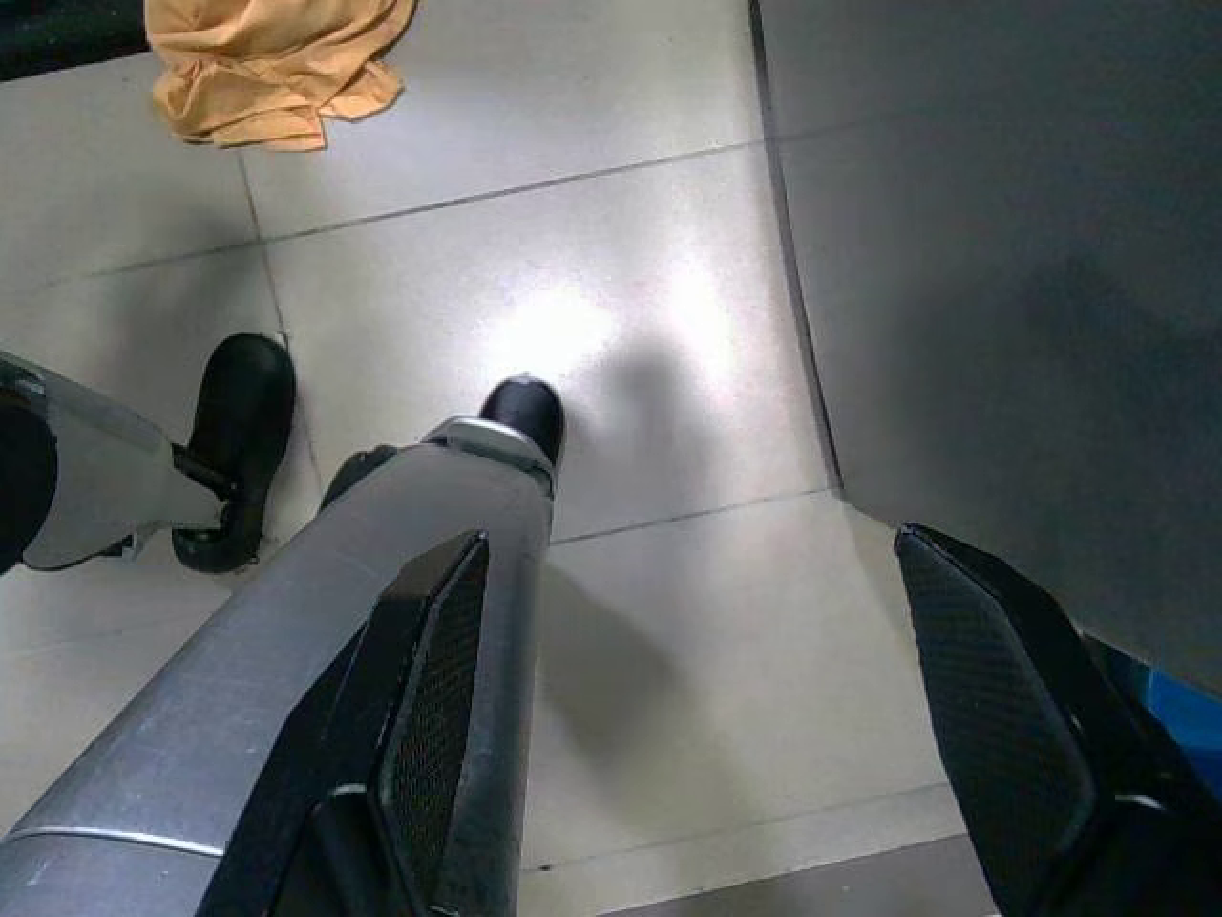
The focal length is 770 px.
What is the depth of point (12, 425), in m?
0.296
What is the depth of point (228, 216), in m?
0.603
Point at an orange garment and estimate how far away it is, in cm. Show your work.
Location: (256, 67)
Endpoints: (163, 75), (396, 75)
Apparent span = 396 − 163 = 233 px
Actual span ≈ 16.4 cm
Depth = focal length × actual span ÷ apparent span = 770 × 16.4 ÷ 233 = 54.2 cm
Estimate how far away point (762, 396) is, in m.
0.629
